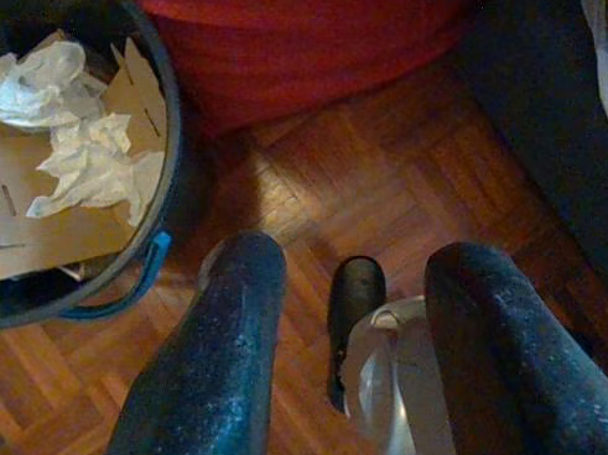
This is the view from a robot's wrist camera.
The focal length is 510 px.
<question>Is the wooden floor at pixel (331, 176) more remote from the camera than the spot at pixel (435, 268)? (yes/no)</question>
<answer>yes</answer>
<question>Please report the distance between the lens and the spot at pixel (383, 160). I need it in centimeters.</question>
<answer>63.6 centimeters</answer>
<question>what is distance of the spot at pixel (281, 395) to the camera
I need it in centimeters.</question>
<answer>63.8 centimeters</answer>
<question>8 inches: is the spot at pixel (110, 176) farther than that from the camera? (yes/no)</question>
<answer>yes</answer>
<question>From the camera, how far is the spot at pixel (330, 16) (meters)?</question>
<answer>0.421 meters</answer>
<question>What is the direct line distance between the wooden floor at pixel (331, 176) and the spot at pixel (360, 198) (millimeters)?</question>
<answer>48 millimeters</answer>
